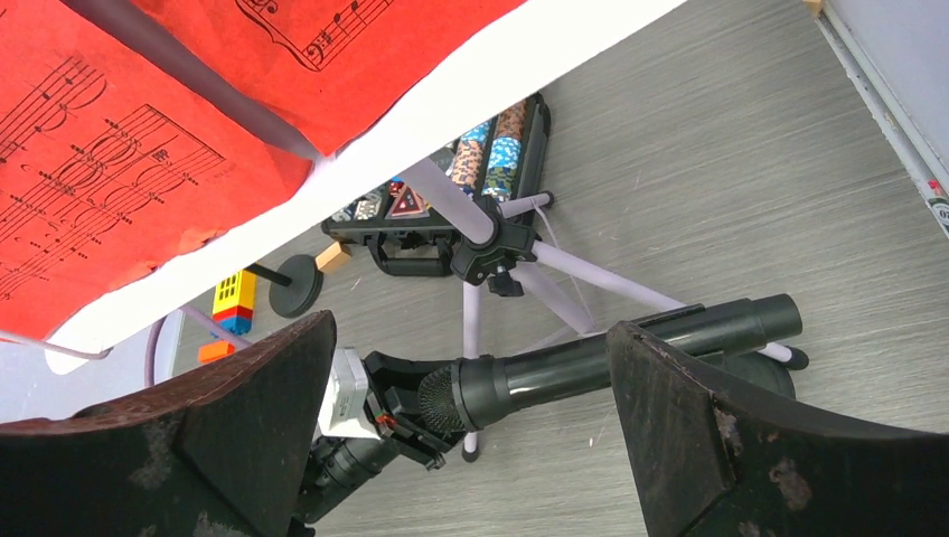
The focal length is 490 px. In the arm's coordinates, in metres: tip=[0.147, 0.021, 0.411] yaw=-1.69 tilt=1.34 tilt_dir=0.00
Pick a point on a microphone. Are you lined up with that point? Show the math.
Microphone: pixel (489, 386)
Spot straight below the gripper: (667, 439)
Error right in the picture ≈ -0.089 m
Error up in the picture ≈ 0.024 m
Picture right, in the arm's axes = (cos(yaw), sin(yaw)) = (cos(-1.69), sin(-1.69)) = (-0.119, -0.993)
Picture up, in the arm's axes = (-sin(yaw), cos(yaw)) = (0.993, -0.119)
Move = error right × picture right + error up × picture up = -0.089 × (-0.119, -0.993) + 0.024 × (0.993, -0.119) = (0.034, 0.086) m
Target = tip + move = (0.147, 0.021) + (0.034, 0.086) = (0.181, 0.107) m
Length of the move = √(0.034² + 0.086²) = 0.092 m
Lined up (within 0.02 m)? 0.092 ≥ 0.02, so no
